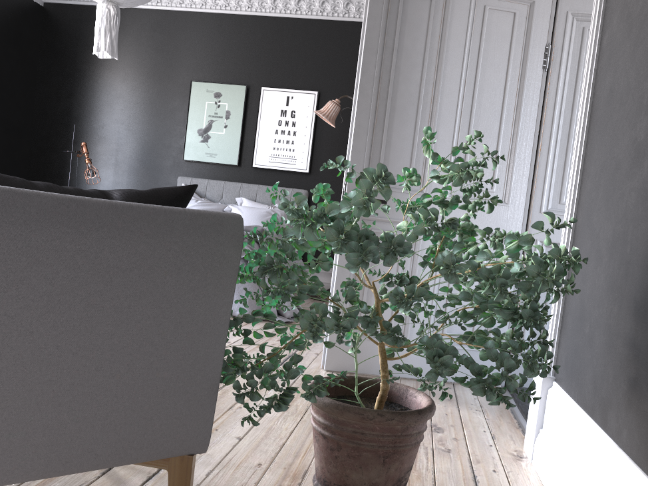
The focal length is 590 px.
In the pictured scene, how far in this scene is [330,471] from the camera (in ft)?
5.25

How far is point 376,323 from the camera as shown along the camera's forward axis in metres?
1.54

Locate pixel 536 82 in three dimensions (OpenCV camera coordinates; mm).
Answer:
(1219, -921, 3412)

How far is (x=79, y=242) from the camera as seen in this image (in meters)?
1.04

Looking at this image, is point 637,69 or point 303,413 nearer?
point 637,69

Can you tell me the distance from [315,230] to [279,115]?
22.5 ft

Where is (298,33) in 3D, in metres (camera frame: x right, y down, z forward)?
(-0.34, -2.74, 7.80)

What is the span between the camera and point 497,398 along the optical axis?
131cm

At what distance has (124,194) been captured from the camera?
4.29 ft

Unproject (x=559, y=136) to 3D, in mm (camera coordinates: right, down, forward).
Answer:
(1374, -622, 3458)

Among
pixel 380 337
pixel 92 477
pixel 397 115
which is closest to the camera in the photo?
pixel 380 337

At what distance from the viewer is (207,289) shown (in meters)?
1.23

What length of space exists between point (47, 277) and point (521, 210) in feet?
9.57

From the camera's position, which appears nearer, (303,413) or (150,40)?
(303,413)

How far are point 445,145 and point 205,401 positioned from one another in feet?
8.08

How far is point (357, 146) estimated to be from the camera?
332 centimetres

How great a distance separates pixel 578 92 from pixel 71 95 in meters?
7.09

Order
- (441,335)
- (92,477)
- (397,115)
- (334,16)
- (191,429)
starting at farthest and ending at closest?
(334,16)
(397,115)
(92,477)
(441,335)
(191,429)

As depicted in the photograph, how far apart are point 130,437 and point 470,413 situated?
2030 mm

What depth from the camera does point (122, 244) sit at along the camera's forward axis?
1.09 metres

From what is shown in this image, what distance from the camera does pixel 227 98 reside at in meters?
7.90

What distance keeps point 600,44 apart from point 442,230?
117cm
